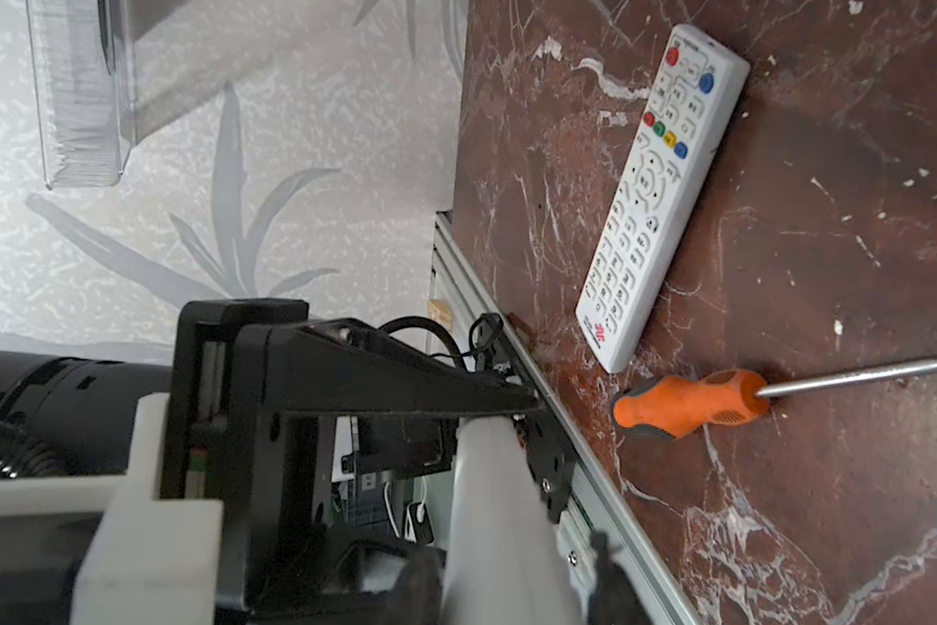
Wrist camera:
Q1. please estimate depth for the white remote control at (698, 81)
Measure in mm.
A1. Roughly 294 millimetres from the viewpoint.

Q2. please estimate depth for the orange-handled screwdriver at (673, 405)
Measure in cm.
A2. Around 30.8 centimetres.

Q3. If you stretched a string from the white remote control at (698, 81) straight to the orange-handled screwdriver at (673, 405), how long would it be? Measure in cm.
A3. 14.7 centimetres or so.

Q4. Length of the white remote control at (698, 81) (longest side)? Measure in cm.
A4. It's 18.2 centimetres long.

